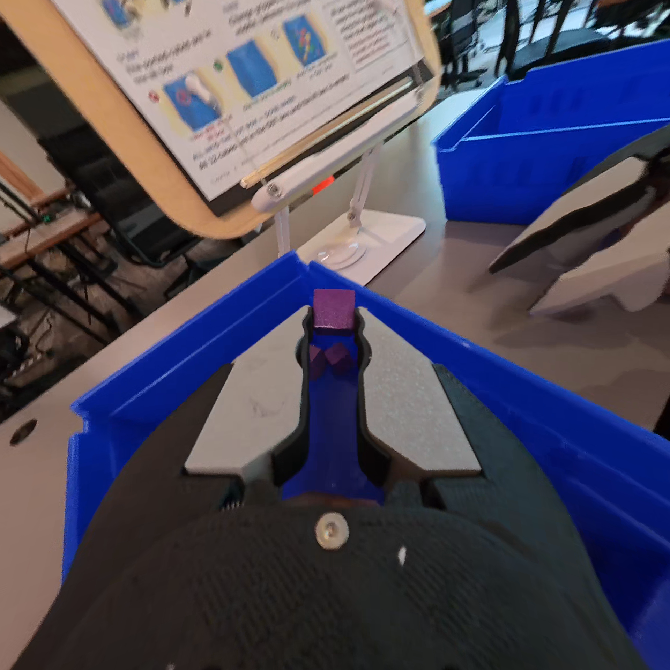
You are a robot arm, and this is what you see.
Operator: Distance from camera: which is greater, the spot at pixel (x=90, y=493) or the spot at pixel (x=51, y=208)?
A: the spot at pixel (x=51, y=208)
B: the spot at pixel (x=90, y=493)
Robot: A
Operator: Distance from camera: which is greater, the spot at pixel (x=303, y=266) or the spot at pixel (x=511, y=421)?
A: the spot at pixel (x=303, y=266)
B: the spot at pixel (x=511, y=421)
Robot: A
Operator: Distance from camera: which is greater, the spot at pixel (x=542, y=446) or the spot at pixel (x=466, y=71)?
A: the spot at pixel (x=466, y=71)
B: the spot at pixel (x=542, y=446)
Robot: A
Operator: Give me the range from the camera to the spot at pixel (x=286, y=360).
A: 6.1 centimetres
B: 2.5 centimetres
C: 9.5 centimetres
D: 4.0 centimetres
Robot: C
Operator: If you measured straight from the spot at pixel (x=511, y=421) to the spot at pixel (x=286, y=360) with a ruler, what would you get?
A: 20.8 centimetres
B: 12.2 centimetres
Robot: B
